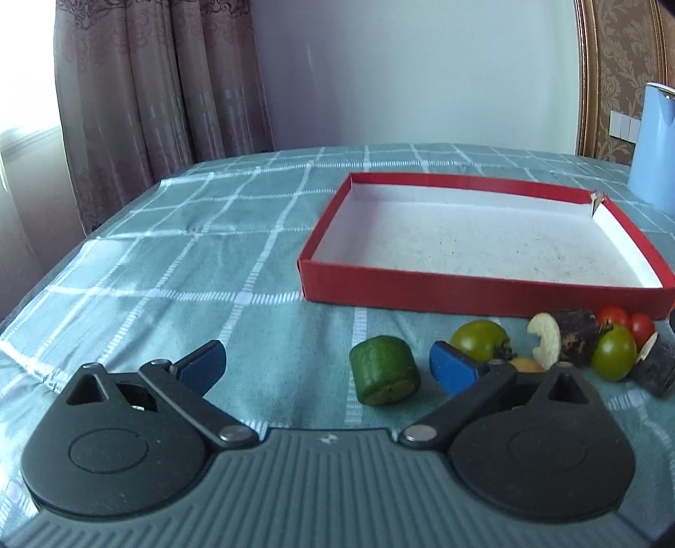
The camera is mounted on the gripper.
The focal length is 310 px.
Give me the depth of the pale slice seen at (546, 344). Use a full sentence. The camera is separated from the pale slice seen at (546, 344) by 14 cm.
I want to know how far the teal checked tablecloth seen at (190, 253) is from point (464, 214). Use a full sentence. The direct distance between the teal checked tablecloth seen at (190, 253) and point (464, 214) works out to 29 cm.
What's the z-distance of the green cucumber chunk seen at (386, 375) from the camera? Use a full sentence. The distance between the lens and the green cucumber chunk seen at (386, 375) is 14 cm.
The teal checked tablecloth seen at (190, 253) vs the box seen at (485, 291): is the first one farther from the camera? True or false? True
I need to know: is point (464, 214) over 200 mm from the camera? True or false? True
